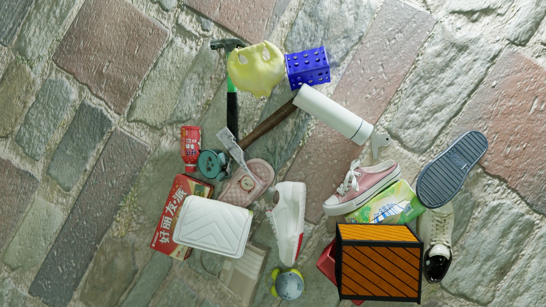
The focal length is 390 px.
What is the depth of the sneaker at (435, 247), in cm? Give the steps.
Edges: (435, 208), (435, 283)
Physical size across the line of sight ~ 20.0 cm
Size in pixels = 283 - 208 = 75 px
Depth = focal length * physical size / size in pixels = 390 * 20.0 / 75 = 104.0 cm
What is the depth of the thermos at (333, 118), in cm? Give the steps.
Edges: (297, 92), (369, 137)
Physical size across the line of sight ~ 23.3 cm
Size in pixels = sqrt((369 - 297)**2 + (137 - 92)**2) = 85 px
Depth = focal length * physical size / size in pixels = 390 * 23.3 / 85 = 106.9 cm
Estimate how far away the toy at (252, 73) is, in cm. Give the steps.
Edges: (227, 69), (285, 69)
Physical size across the line of sight ~ 16.4 cm
Size in pixels = 285 - 227 = 58 px
Depth = focal length * physical size / size in pixels = 390 * 16.4 / 58 = 110.3 cm
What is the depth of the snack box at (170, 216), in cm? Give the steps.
Edges: (197, 178), (168, 255)
Physical size across the line of sight ~ 24.5 cm
Size in pixels = sqrt((197 - 168)**2 + (255 - 178)**2) = 82 px
Depth = focal length * physical size / size in pixels = 390 * 24.5 / 82 = 116.5 cm
